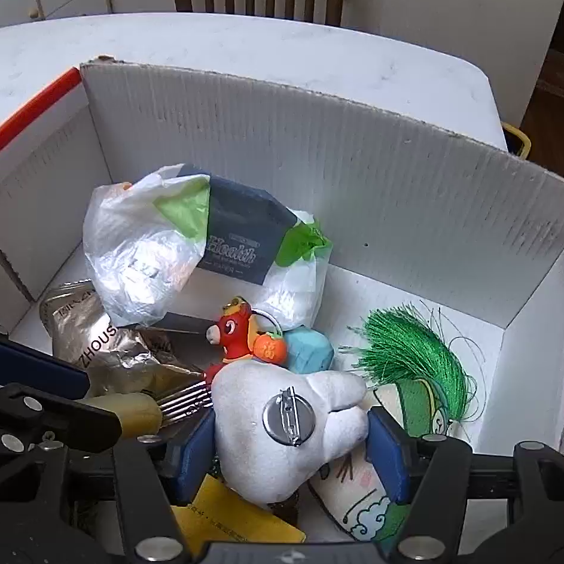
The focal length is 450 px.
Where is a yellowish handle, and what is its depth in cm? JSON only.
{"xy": [133, 414], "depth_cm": 18.2}
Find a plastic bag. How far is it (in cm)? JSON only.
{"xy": [175, 258], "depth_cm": 18.3}
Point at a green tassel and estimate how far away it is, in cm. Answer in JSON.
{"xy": [408, 354], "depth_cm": 22.1}
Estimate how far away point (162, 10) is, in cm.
108.5
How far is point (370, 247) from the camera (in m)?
0.24
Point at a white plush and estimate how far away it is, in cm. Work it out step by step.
Position in the image: (289, 432)
Opposite edges: (287, 370), (292, 493)
Apparent span = sqrt((292 - 287)^2 + (493 - 370)^2) = 123 px
Actual span ≈ 4.0 cm
Distance = focal length * actual span / apparent span = 450 * 4.0 / 123 = 14.6 cm
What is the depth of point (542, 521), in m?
0.06
